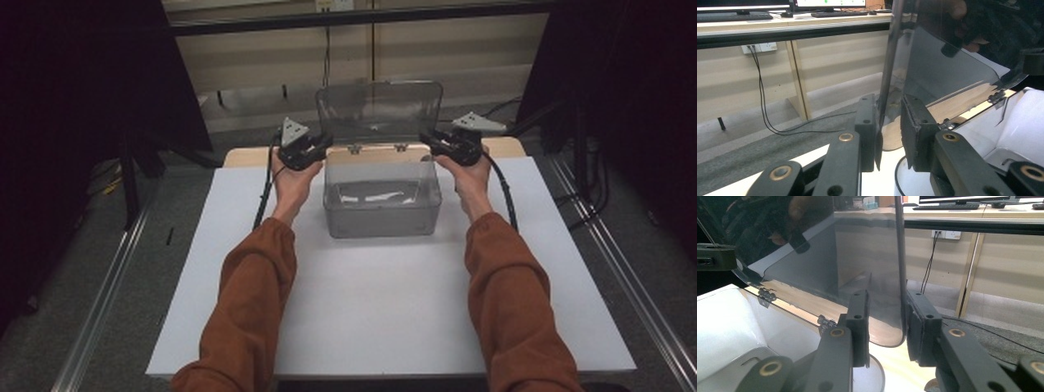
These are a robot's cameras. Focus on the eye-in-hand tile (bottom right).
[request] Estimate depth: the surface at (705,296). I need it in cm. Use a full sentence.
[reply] The distance between the lens and the surface at (705,296) is 20.0 cm.
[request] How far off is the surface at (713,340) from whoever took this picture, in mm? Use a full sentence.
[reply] The surface at (713,340) has a depth from the camera of 215 mm.
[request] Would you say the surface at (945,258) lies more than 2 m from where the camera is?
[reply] No.
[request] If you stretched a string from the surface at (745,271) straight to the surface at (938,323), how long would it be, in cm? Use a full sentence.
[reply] The direct distance between the surface at (745,271) and the surface at (938,323) works out to 23.6 cm.
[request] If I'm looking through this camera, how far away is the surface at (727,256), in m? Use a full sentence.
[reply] The estimated depth of the surface at (727,256) from the camera is 0.197 m.
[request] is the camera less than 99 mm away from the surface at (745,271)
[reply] No.
